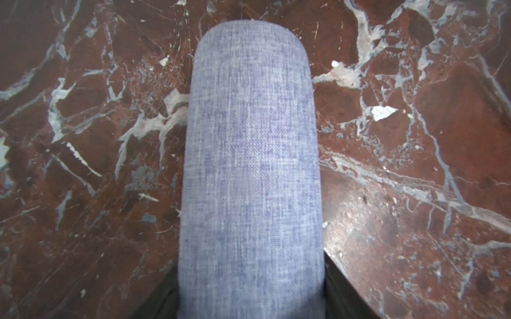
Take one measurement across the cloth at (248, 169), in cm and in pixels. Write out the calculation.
True span ≈ 6.0 cm
Endpoints: (184, 169), (319, 169)
Span in the image = 319 - 184 = 135 px
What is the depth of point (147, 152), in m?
0.114
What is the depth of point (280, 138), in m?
0.075
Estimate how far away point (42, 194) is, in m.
0.110
